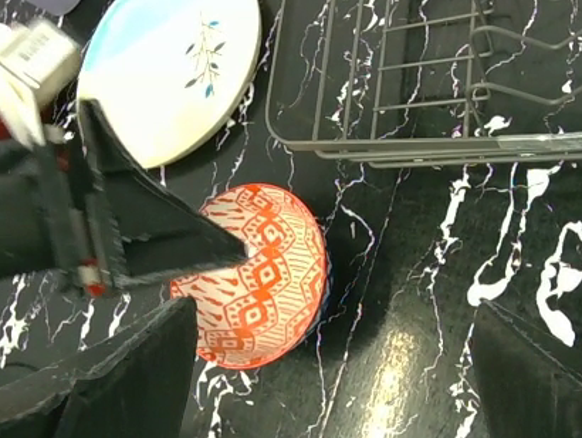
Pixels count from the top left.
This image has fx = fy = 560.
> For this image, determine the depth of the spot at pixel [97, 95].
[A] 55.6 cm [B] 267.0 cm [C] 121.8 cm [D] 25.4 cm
A
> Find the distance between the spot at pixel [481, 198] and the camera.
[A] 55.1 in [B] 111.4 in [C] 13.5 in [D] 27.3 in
C
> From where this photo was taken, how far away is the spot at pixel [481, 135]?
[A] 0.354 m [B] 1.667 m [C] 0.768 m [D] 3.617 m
A
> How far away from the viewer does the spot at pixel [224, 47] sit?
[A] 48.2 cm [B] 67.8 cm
A
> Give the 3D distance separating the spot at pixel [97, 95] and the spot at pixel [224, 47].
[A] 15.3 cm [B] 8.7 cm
A
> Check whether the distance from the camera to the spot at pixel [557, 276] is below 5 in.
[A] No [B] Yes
A
